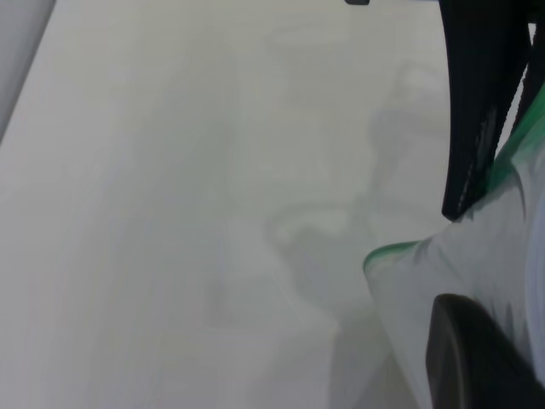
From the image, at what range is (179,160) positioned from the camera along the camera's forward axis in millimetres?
449

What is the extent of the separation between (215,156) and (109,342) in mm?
175

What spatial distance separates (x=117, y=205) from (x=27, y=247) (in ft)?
0.241

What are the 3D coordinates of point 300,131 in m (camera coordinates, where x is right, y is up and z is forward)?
(0.019, 0.070, 0.461)

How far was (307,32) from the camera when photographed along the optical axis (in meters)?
0.530

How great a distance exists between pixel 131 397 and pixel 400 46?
0.395 meters

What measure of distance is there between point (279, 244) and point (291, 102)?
149 millimetres

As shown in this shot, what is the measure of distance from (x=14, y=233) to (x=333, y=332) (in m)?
0.259

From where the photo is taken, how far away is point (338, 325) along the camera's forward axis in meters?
0.363

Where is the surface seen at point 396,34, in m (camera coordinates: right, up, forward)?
(0.118, 0.176, 0.525)

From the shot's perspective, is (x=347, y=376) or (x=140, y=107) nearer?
(x=347, y=376)

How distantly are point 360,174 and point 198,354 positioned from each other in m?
0.193

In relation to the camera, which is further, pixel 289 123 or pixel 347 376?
pixel 289 123

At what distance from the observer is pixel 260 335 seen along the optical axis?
362mm

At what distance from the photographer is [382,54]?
50.9cm

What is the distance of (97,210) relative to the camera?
42.3 centimetres

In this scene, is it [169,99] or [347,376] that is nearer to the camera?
[347,376]

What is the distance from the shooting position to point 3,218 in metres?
0.422

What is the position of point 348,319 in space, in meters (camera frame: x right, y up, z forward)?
(0.049, -0.076, 0.365)

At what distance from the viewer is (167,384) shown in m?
0.345

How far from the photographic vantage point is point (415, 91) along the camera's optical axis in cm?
48.1
